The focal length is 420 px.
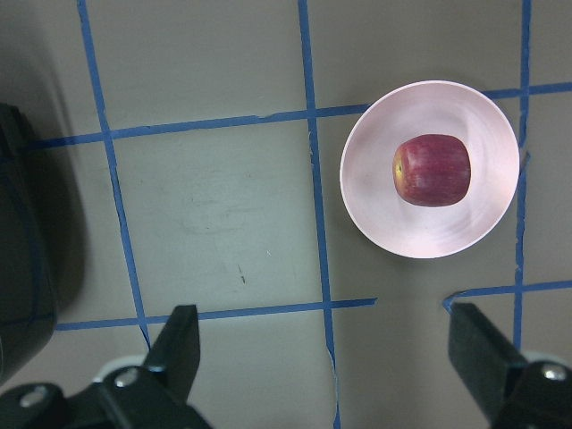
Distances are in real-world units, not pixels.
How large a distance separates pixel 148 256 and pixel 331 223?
0.744ft

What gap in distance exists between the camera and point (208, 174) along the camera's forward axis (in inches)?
19.26

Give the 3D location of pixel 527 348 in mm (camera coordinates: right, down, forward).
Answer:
(301, 174, 535)

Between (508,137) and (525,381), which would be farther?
(508,137)

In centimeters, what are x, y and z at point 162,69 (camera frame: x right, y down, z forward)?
(-14.5, -15.9, 46.3)

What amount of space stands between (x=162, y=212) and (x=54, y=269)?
0.158 m

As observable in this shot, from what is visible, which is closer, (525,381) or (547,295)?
(525,381)

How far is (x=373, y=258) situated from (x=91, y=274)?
349 mm

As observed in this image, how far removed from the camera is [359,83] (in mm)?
463

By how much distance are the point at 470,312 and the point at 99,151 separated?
461 millimetres

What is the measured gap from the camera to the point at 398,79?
18.18 inches

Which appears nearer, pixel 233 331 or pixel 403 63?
pixel 403 63

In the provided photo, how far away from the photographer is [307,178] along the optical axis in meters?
0.489

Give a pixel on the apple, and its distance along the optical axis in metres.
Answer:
[433,170], 0.407 metres

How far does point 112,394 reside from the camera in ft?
0.305

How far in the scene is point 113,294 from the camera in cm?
52.6

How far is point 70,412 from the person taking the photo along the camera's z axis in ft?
0.312

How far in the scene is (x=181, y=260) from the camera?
514 mm
